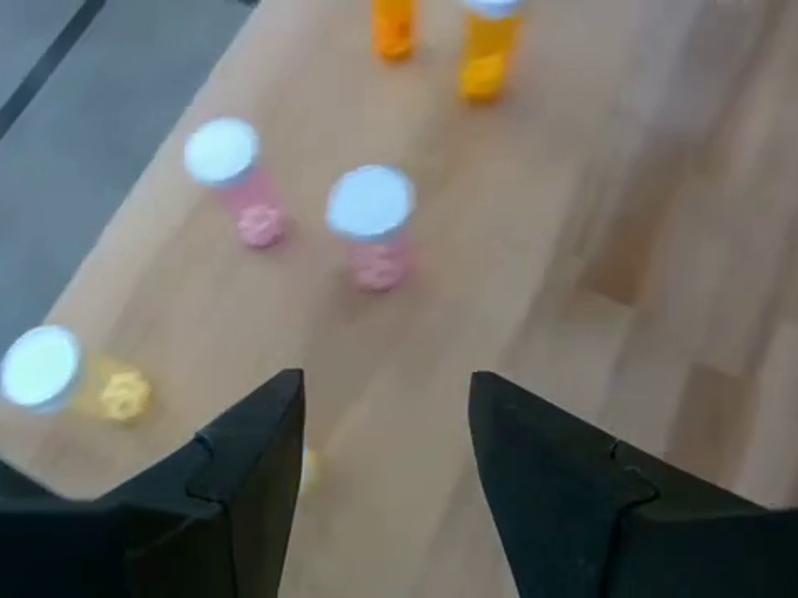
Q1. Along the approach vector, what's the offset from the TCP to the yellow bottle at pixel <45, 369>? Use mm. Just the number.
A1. 56

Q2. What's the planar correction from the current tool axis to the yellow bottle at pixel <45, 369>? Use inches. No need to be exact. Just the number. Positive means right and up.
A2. -4, -1

